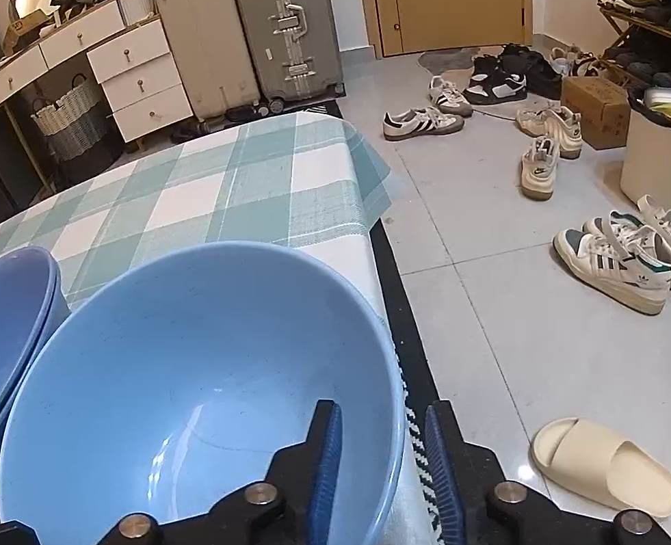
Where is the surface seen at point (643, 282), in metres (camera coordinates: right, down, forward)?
(0.544, 0.005, 0.599)

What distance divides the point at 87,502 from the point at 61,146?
1844 mm

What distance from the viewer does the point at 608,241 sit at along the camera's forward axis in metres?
0.666

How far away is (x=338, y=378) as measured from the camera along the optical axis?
161 millimetres

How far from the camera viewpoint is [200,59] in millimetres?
1380

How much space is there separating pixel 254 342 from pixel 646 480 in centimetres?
59.9

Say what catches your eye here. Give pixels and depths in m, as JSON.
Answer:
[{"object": "bin", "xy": [663, 152], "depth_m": 0.695}, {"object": "slipper", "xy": [601, 467], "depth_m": 0.441}]

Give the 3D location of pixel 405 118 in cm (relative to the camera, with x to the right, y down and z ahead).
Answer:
(20.6, -47.6, 121.7)

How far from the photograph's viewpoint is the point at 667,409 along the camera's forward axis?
50.3cm

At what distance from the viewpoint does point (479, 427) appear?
0.584 m

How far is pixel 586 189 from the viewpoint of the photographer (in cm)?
91.0

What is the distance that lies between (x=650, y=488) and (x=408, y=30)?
6.771ft

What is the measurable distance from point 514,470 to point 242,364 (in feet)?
1.667

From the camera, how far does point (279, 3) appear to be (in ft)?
4.163

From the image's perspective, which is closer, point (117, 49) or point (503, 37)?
point (117, 49)

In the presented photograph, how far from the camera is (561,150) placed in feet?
3.259

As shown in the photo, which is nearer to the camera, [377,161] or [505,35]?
[377,161]
